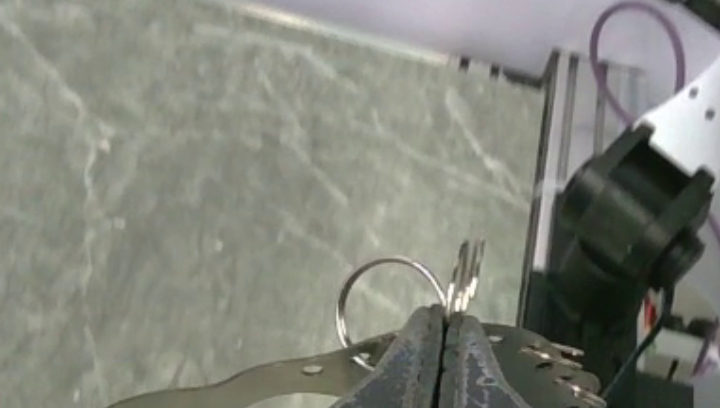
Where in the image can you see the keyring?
[233, 388]

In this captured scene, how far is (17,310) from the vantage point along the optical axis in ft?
1.729

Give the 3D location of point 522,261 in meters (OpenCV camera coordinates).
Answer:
(0.122, 0.043, 0.598)

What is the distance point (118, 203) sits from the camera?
0.590m

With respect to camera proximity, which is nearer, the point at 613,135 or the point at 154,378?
the point at 154,378

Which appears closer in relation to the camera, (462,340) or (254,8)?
(462,340)

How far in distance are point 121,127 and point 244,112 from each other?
0.091 meters

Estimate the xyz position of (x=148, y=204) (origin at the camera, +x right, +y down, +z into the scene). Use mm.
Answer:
(-143, 1, 593)

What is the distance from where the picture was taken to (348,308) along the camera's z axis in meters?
0.555

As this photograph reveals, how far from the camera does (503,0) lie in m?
0.745

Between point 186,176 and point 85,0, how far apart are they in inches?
8.46

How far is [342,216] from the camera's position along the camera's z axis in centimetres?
60.7

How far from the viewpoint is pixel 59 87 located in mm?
658

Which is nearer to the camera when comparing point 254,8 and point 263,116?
point 263,116

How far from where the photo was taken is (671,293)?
48.8 centimetres

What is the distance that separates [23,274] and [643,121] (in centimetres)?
39.5

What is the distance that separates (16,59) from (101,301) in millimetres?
239

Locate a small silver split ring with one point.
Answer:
(388, 293)

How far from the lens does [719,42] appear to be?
2.366 feet
